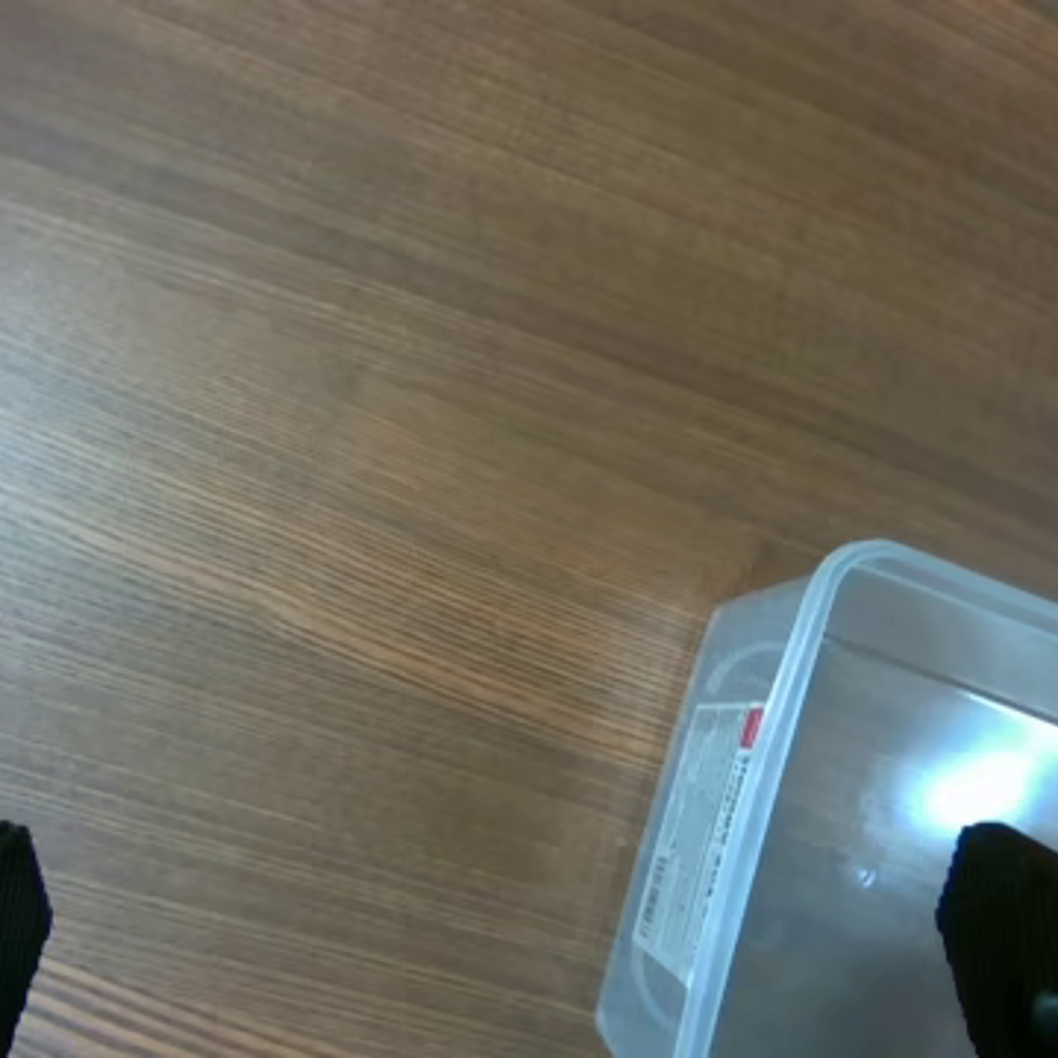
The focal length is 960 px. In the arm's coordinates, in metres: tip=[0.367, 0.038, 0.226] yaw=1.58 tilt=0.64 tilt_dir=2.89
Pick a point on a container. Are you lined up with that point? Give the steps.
Container: at (915, 703)
Going straight down, the gripper lands at: (362, 737)
Offset right in the image ~ 0.213 m
Offset up in the image ~ 0.012 m
Image right, in the arm's axes = (cos(yaw), sin(yaw)) = (cos(1.58), sin(1.58)) = (-0.009, 1.000)
Image up, in the arm's axes = (-sin(yaw), cos(yaw)) = (-1.000, -0.009)
Move = offset right * image right + offset up * image up = 0.213 * (-0.009, 1.000) + 0.012 * (-1.000, -0.009) = (-0.014, 0.213) m
Target = tip + move = (0.367, 0.038) + (-0.014, 0.213) = (0.353, 0.251) m
Distance to move = sqrt((-0.014)**2 + 0.213**2) = 0.213 m
Lined up (within 0.02 m)? 0.213 >= 0.02, so no
